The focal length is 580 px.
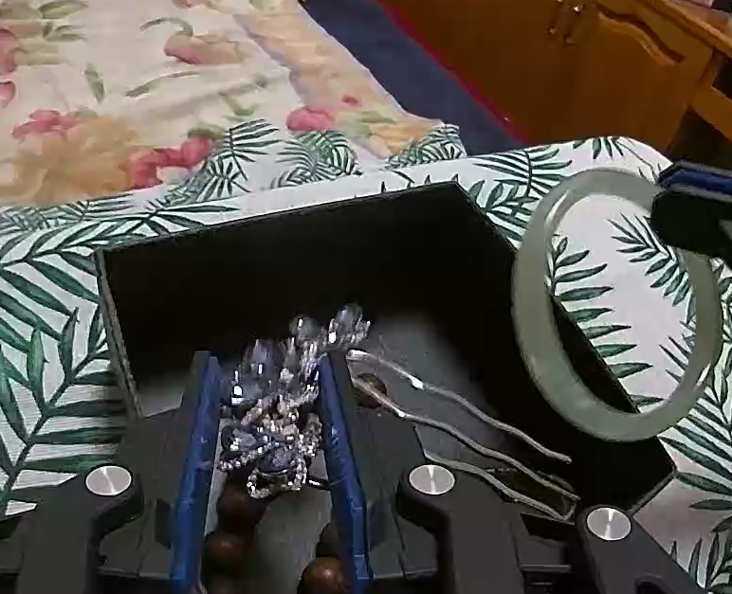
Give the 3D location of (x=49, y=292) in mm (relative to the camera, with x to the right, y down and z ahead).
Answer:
(-119, 1, 198)

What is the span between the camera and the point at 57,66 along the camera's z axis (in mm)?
799

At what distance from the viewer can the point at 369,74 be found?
972 mm

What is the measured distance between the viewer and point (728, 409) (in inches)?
9.65

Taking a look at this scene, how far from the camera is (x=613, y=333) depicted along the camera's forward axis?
0.260 m

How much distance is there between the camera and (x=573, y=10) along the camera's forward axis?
49.05 inches

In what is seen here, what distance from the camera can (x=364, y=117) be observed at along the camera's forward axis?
860 millimetres

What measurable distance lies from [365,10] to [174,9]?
0.404 meters

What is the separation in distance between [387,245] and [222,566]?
12.0 cm

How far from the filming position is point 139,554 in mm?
69

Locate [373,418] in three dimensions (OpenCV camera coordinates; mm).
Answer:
(2, 21, 101)

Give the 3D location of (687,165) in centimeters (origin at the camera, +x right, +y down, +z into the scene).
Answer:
(9.5, -3.4, 14.8)

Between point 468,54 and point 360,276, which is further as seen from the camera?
point 468,54

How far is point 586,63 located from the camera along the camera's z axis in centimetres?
127.1

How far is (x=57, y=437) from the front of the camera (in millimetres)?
166

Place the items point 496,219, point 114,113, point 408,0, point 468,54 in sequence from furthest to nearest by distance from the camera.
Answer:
point 408,0 > point 468,54 > point 114,113 > point 496,219

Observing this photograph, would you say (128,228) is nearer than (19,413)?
No

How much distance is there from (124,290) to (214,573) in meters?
0.085

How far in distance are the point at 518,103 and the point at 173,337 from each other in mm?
1500

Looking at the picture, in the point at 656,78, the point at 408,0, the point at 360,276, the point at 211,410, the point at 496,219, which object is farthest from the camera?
the point at 408,0

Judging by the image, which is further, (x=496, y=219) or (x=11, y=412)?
(x=496, y=219)

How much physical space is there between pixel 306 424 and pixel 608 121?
136.9 cm

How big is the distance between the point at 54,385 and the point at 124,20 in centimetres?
99.4
